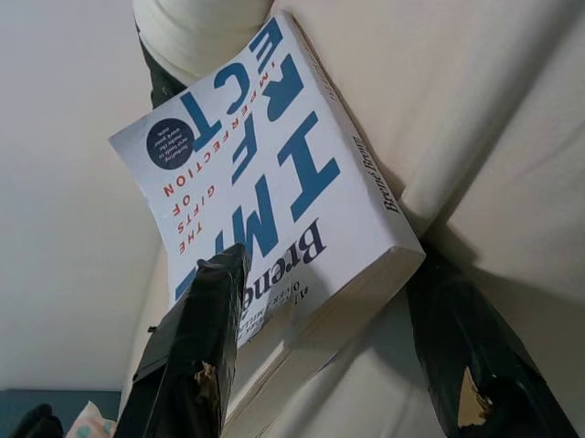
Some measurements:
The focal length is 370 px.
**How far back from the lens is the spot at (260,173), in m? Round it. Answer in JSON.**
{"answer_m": 0.14}

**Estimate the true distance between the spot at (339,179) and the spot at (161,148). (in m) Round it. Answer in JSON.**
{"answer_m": 0.17}

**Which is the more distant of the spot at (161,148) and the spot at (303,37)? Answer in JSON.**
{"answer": "spot at (161,148)"}

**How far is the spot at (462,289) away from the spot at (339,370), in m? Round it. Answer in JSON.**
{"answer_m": 0.06}

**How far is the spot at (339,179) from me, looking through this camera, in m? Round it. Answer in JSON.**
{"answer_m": 0.10}

